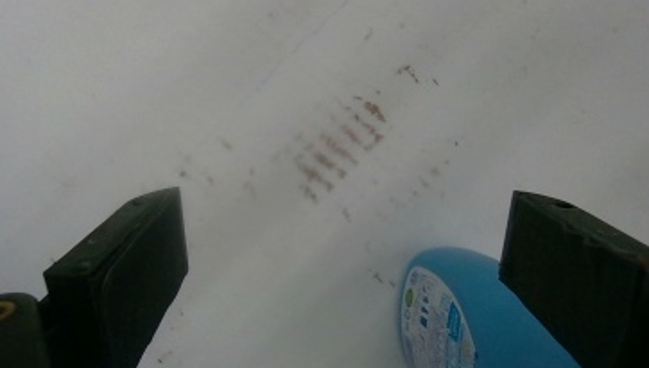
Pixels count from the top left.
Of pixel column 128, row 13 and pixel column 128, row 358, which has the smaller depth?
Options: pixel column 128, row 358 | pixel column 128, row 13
pixel column 128, row 358
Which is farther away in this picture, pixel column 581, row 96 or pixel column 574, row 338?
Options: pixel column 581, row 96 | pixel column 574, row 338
pixel column 581, row 96
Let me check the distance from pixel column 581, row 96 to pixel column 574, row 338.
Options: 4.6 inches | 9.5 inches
9.5 inches
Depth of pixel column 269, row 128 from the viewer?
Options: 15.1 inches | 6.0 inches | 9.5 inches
9.5 inches
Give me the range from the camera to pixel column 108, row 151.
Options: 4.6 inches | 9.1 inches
9.1 inches
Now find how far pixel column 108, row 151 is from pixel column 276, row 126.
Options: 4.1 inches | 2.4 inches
4.1 inches
